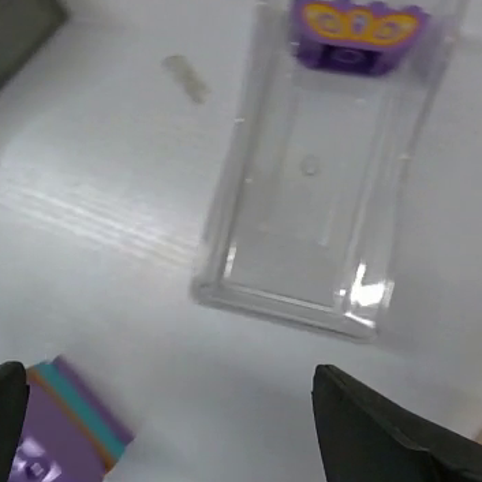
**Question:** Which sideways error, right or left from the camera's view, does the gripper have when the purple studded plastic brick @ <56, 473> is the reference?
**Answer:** Right.

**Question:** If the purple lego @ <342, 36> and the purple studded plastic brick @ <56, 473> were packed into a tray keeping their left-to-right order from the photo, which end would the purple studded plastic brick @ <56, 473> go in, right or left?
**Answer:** Left.

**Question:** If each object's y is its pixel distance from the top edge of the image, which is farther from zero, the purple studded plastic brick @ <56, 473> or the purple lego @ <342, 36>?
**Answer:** The purple studded plastic brick.

